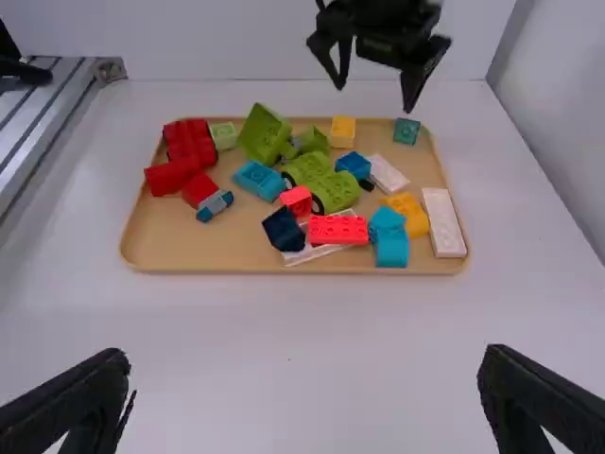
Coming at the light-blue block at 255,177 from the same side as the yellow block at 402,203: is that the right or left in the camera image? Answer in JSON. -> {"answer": "right"}
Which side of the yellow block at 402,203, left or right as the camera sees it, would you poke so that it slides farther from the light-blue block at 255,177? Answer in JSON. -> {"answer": "left"}
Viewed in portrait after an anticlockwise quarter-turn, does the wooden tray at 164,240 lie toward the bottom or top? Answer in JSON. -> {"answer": "bottom"}
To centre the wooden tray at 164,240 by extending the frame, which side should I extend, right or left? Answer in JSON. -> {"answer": "left"}
